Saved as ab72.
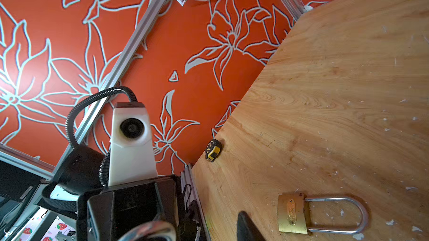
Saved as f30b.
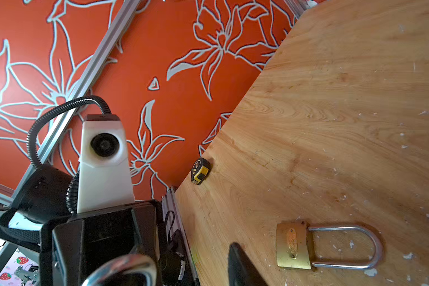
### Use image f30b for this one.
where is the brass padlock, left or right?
Right

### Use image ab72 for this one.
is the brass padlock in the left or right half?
Right

